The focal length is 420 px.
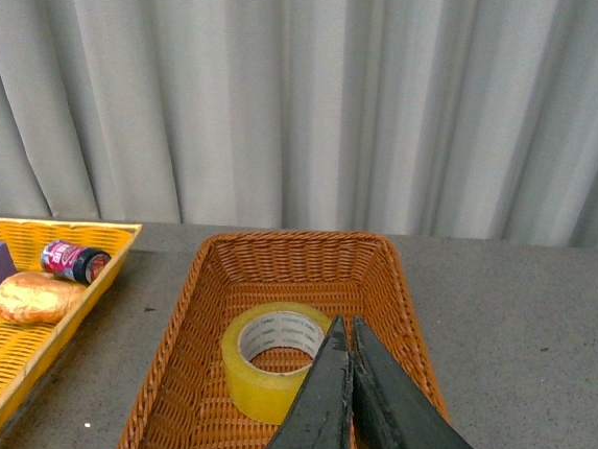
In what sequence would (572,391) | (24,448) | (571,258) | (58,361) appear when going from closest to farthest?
(24,448) → (572,391) → (58,361) → (571,258)

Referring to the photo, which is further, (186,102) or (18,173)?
(18,173)

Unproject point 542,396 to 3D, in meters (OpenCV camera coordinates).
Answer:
(0.247, 0.175, 0.413)

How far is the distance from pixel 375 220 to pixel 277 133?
229 mm

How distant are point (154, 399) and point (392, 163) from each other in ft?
1.59

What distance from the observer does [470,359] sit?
1.499 feet

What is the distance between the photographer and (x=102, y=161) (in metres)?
0.68

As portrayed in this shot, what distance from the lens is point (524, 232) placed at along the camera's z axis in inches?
27.73

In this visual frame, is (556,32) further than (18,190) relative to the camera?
No

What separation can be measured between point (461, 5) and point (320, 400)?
2.016 ft

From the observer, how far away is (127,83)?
1.930 ft

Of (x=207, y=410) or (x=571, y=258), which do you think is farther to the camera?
(x=571, y=258)

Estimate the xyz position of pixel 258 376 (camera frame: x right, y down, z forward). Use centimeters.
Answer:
(-3.5, 13.1, 35.5)

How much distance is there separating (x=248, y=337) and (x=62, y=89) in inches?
18.95

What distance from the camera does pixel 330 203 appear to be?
0.69 m

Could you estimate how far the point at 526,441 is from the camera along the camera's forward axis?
370 mm

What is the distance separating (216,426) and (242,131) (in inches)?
16.06

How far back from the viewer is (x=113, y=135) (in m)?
0.63

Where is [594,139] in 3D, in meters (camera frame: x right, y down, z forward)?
(0.421, -0.121, 0.586)

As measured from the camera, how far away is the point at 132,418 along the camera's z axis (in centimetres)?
31.9

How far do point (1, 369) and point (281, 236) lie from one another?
0.34 m

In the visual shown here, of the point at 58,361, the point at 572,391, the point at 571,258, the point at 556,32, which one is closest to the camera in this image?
the point at 572,391

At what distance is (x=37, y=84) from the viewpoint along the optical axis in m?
0.59
